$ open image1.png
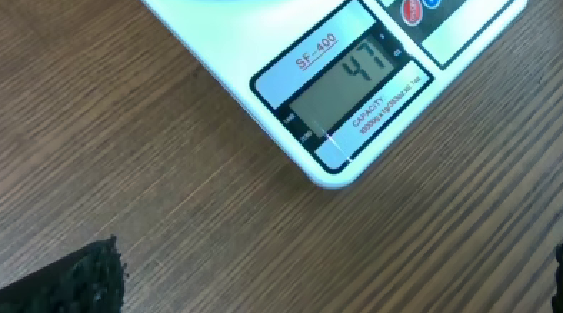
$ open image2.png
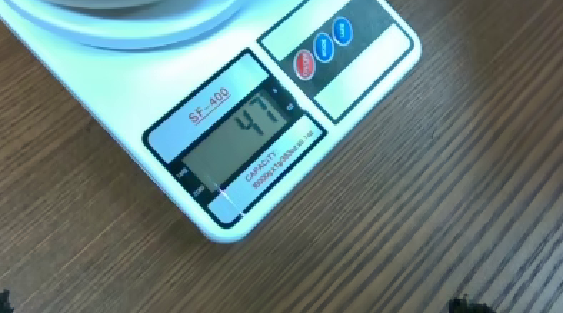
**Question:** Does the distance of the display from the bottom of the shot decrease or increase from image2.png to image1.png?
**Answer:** Increase

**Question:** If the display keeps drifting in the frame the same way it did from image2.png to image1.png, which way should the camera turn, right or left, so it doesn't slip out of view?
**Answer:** Right

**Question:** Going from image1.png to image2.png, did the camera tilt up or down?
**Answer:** Up

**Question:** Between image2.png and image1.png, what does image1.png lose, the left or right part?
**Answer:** Right

